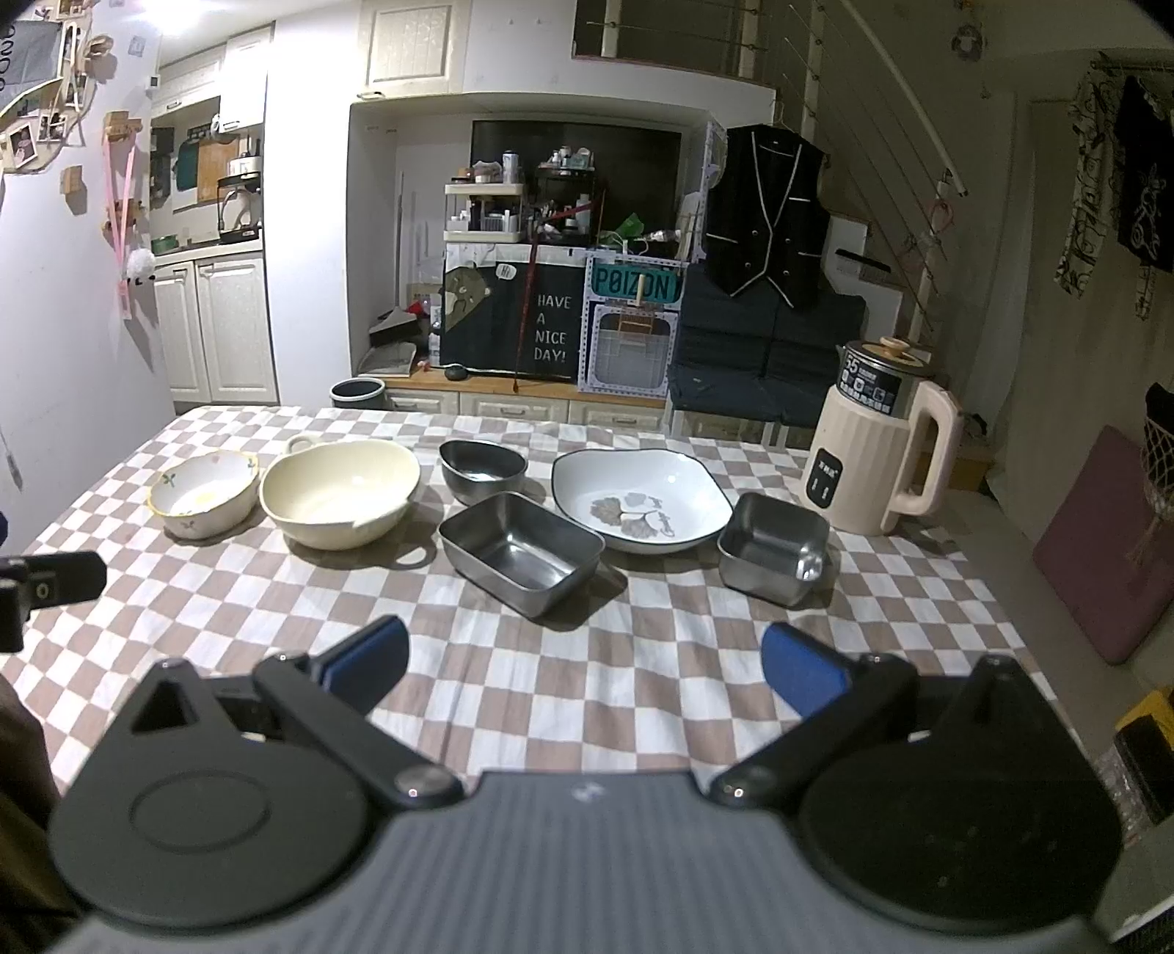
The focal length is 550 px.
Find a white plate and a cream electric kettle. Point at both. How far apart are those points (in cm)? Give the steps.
White plate: pixel (650, 501), depth ≈ 62.4 cm
Cream electric kettle: pixel (882, 402), depth ≈ 52.6 cm
Gap across the image ≈ 27.1 cm
Depth gap = 62.4 - 52.6 = 9.8 cm
Straight-line distance = sqrt(gap across the image^2 + depth gap^2) = sqrt(27.1^2 + 9.8^2) = 28.8 cm
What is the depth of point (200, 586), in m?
0.42
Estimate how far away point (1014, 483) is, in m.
2.13
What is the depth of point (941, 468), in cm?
49.7
